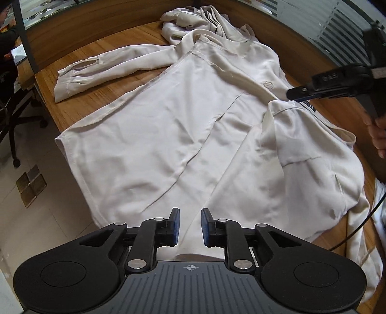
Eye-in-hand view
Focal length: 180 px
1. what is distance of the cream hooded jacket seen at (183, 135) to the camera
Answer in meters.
0.281 m
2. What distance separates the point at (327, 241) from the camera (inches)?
10.0 in
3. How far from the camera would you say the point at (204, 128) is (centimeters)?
29.3 cm
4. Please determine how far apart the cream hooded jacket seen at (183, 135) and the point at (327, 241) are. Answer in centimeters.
33.6 cm
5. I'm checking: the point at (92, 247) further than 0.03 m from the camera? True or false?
true
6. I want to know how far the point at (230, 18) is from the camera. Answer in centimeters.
45.4 cm
